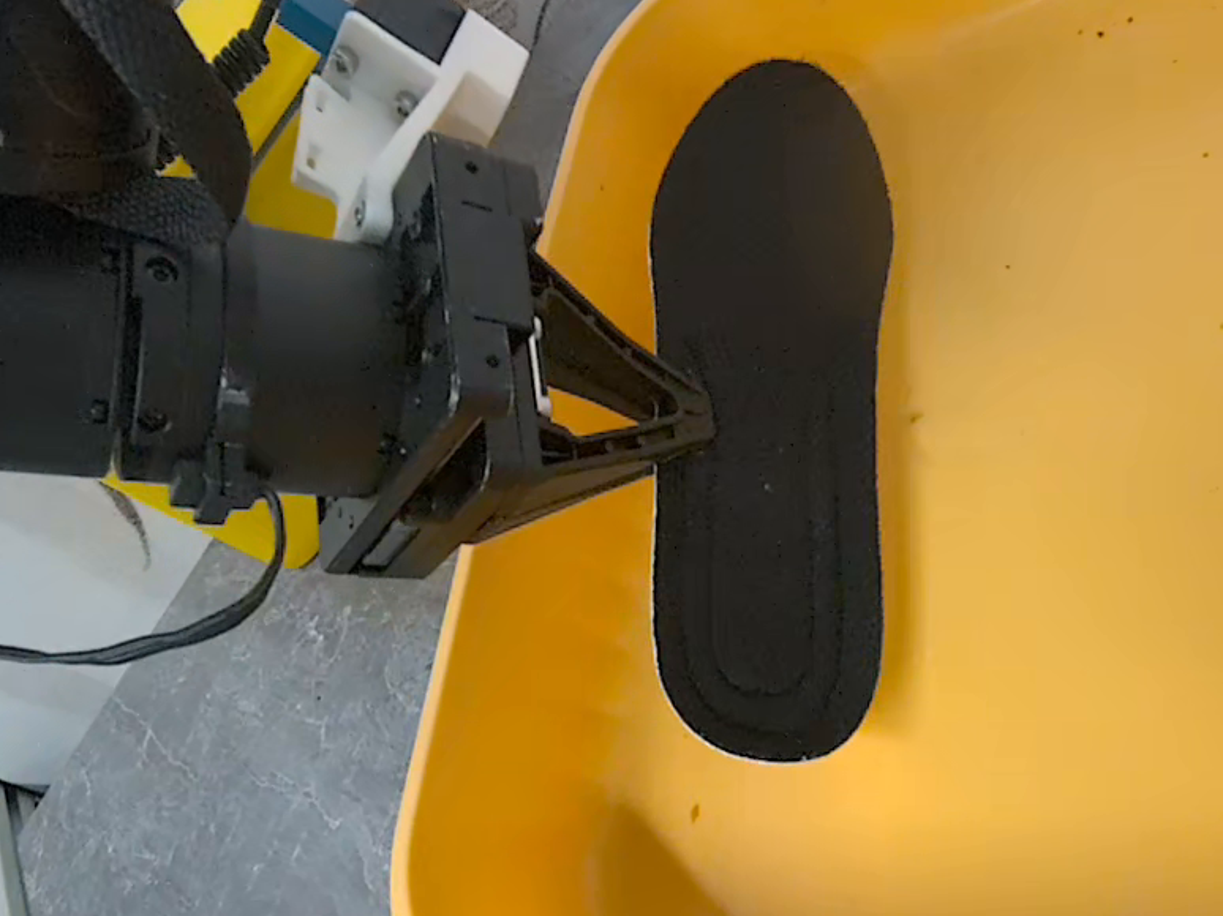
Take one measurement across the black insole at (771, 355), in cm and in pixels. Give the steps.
Real span: about 24.1 cm
Opposite edges: (771, 62), (771, 758)
Apparent span = 758 - 62 = 696 px
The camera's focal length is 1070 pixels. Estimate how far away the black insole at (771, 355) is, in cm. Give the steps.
Depth = focal length * real span / apparent span = 1070 * 24.1 / 696 = 37.1 cm
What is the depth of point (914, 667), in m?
0.30
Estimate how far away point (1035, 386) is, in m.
0.31
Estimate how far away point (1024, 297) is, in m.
0.33
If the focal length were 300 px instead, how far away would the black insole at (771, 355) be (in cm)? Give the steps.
Depth = focal length * real span / apparent span = 300 * 24.1 / 696 = 10.4 cm
